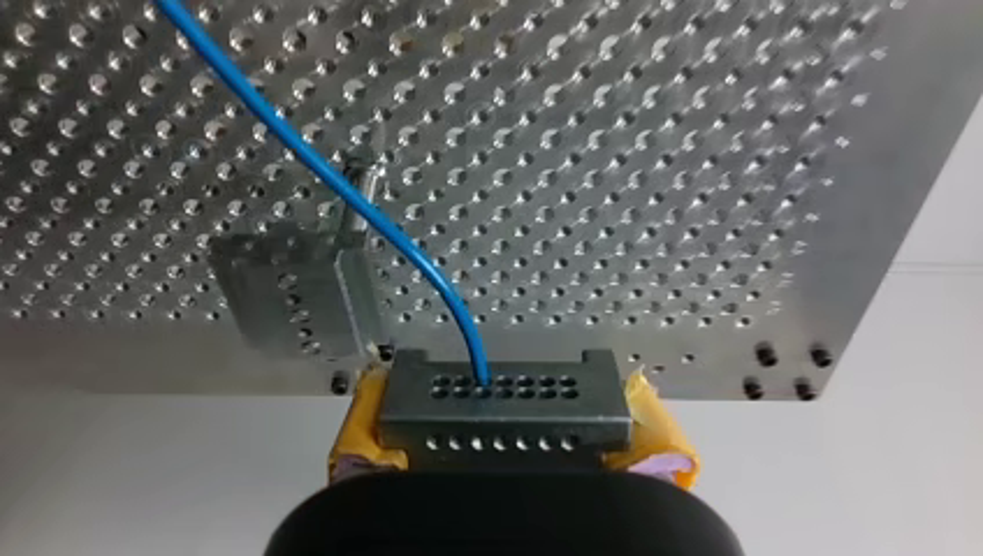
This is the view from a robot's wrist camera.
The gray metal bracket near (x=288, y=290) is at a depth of 20 centimetres.
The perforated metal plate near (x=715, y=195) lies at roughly 32 centimetres from the camera.
